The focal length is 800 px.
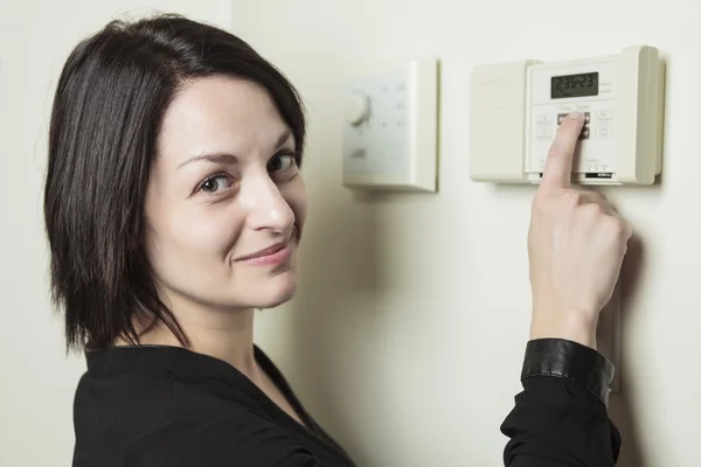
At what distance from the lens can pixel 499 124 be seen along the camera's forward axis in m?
0.84

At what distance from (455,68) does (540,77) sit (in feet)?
0.51

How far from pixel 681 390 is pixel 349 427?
495 mm

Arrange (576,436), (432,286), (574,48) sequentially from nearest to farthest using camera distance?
1. (576,436)
2. (574,48)
3. (432,286)

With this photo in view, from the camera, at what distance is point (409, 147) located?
0.97m

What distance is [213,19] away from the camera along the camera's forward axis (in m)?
1.33

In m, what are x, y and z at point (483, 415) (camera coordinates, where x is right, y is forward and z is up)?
(0.16, 0.93, -0.21)

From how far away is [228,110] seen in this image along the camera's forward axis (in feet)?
2.75

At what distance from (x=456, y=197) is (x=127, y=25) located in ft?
1.43

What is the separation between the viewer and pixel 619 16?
0.78 meters

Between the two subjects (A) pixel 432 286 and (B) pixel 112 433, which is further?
(A) pixel 432 286

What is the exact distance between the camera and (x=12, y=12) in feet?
4.53

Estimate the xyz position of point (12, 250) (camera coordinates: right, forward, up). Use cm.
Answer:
(-60, 141, -3)

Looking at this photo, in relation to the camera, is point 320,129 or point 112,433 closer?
point 112,433

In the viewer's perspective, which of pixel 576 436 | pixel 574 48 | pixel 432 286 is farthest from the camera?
pixel 432 286

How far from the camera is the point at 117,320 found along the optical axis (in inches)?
35.5

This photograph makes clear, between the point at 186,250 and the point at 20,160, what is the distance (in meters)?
0.69

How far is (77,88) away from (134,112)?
0.10 metres

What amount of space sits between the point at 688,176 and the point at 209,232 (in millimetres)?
471

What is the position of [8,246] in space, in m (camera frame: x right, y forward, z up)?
(-0.61, 1.42, -0.02)

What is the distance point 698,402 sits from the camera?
747mm

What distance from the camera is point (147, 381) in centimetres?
83

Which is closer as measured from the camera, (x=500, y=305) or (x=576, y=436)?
(x=576, y=436)
